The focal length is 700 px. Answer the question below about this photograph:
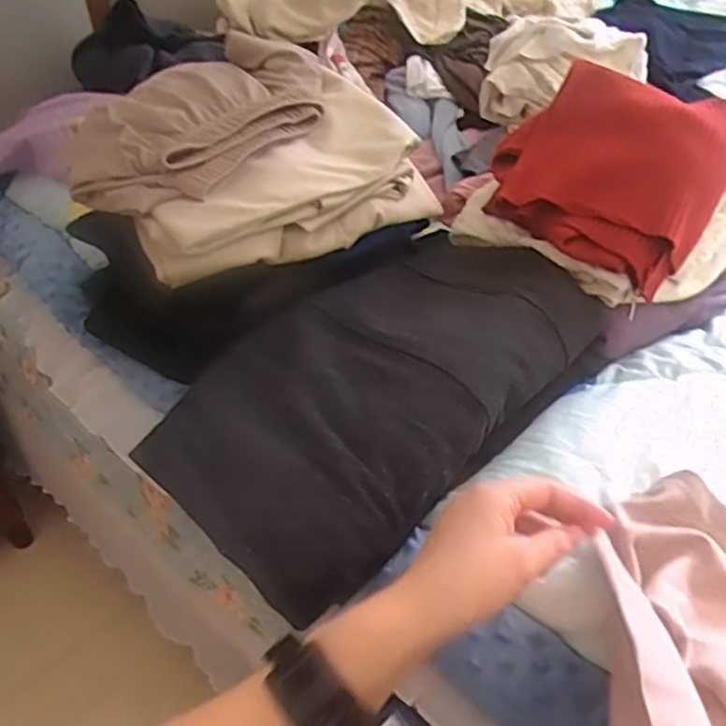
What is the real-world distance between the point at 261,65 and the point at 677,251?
1.384ft

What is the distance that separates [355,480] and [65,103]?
0.594 metres

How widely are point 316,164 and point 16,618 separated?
37.50 inches

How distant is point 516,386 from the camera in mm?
577

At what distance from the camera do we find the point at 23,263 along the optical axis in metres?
0.772

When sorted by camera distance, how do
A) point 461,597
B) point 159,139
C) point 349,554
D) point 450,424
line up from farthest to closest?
1. point 159,139
2. point 450,424
3. point 349,554
4. point 461,597

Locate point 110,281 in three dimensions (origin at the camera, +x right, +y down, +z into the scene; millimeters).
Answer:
(-263, -85, 732)

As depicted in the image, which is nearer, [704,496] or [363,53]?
[704,496]

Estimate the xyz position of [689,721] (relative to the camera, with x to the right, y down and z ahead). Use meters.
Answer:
(0.167, 0.184, 0.360)

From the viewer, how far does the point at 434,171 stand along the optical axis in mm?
940

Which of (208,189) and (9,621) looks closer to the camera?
(208,189)

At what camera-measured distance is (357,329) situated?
0.574m

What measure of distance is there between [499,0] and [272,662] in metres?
1.187

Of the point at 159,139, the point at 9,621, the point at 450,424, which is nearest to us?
the point at 450,424

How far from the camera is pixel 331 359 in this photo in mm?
558

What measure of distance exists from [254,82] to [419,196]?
185 mm

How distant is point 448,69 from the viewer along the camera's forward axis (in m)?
1.043

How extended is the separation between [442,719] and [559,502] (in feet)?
0.608

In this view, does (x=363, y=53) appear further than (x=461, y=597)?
Yes

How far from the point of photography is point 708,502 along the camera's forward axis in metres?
0.497

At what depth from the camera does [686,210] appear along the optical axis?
0.634 meters

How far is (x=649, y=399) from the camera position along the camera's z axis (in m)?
0.628

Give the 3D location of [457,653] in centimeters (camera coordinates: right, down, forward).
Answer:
(6.5, 19.8, 47.9)
